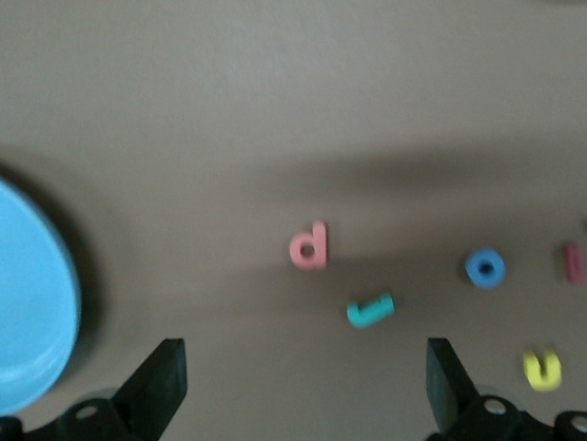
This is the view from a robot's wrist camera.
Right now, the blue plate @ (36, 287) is twenty-four centimetres from the gripper tips.
